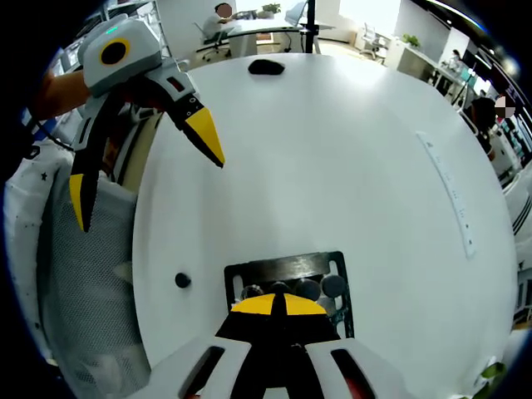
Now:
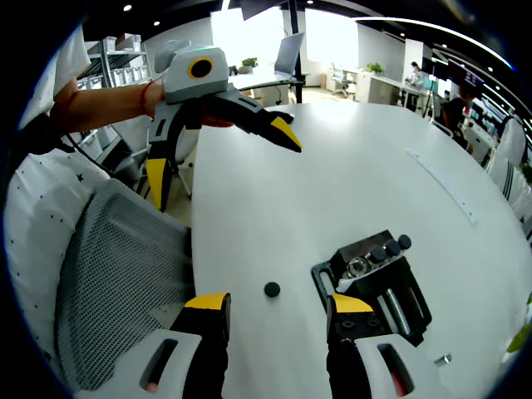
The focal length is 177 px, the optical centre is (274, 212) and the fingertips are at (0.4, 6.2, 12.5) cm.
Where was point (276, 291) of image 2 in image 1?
[185, 283]
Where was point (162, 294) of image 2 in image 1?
[115, 256]
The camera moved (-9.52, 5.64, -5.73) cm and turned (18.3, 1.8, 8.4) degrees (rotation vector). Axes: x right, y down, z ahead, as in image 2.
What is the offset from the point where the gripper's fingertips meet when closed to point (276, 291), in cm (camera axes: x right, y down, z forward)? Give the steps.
Same point in image 1: (185, 283)
Lens distortion: too large to triangulate
Estimated depth ~ 18.9 cm
Right of the camera ~ 0.2 cm
Down from the camera ~ 9.0 cm
Offset = (right, down, depth) - fingertips = (0.2, 9.0, 18.9) - (0.4, 6.2, 12.5) = (-0.2, 2.8, 6.4) cm
Is that point where the fingertips would close? no
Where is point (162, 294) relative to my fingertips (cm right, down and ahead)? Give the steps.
Same point in image 1: (115, 256)
Lens distortion: too large to triangulate
Estimated depth ~ 17.1 cm
Right of the camera ~ -14.0 cm
Down from the camera ~ 10.3 cm
Offset = (right, down, depth) - fingertips = (-14.0, 10.3, 17.1) - (0.4, 6.2, 12.5) = (-14.4, 4.1, 4.6) cm
Is that point where the fingertips would close? no
